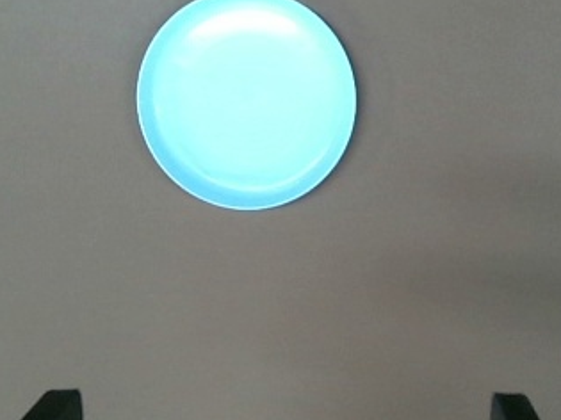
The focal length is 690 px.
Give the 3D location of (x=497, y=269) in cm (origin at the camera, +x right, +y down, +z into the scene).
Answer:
(19.2, 5.3, 60.0)

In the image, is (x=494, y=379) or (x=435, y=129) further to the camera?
(x=494, y=379)

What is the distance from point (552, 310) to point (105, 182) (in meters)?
0.41

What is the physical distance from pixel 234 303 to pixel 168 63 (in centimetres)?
22.1

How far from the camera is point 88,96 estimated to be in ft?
2.01

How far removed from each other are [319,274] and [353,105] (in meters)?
0.16

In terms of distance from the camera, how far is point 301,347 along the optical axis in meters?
0.64

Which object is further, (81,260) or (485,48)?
(81,260)

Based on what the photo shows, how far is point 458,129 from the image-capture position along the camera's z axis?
0.58 metres

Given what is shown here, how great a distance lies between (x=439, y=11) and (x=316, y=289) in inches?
10.40

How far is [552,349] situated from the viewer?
61.0 centimetres

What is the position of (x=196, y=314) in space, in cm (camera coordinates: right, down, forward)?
(-7.5, 9.4, 64.2)

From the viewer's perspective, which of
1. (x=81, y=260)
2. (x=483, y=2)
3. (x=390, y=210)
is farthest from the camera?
(x=81, y=260)

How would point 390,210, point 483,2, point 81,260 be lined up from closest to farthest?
point 483,2 < point 390,210 < point 81,260

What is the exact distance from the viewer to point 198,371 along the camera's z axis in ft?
2.14

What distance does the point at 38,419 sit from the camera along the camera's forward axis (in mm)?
141

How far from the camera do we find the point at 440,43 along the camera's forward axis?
1.859 feet

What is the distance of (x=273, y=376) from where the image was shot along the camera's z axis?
646mm

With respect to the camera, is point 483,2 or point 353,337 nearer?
point 483,2

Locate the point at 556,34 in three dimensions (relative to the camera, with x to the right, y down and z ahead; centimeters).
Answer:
(23.1, -14.6, 55.3)

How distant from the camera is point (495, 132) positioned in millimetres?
576

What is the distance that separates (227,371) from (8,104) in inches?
12.20

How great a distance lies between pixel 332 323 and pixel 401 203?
0.13 meters
